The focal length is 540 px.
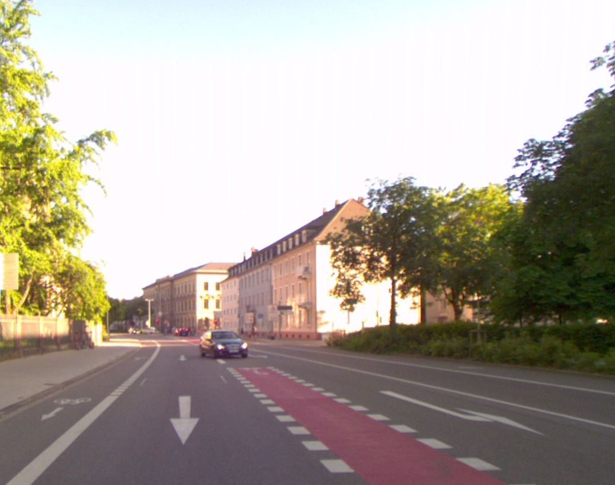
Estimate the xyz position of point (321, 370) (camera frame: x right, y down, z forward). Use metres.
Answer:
(0.36, 4.50, 18.89)

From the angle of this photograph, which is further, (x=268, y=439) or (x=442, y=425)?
(x=442, y=425)

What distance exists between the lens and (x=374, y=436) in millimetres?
7831

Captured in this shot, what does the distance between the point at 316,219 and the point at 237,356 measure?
5514 centimetres

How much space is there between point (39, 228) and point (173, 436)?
912 inches

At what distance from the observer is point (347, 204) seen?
6838cm

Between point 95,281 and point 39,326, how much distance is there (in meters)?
8.09

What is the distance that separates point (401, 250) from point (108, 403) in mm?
24934

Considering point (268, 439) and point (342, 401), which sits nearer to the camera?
point (268, 439)

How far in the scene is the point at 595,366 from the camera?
1955cm

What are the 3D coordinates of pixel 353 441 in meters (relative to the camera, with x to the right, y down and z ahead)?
(0.60, 2.77, 7.42)

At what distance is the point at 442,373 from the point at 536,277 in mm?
13996

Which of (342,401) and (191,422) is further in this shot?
(342,401)

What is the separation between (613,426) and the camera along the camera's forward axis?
9.25 m

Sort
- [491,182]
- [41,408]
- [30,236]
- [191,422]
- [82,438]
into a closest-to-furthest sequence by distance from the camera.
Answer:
1. [82,438]
2. [191,422]
3. [41,408]
4. [30,236]
5. [491,182]

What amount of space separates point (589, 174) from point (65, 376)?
17501 mm

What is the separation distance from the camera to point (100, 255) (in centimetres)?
4309

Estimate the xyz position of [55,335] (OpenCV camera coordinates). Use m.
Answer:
(-14.83, 5.30, 28.92)

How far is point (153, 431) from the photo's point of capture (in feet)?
25.7

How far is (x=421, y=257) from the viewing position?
101ft

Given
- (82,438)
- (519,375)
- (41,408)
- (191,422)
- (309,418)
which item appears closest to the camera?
(82,438)

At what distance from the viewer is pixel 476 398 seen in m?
12.1

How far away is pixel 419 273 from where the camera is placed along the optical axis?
32577 millimetres
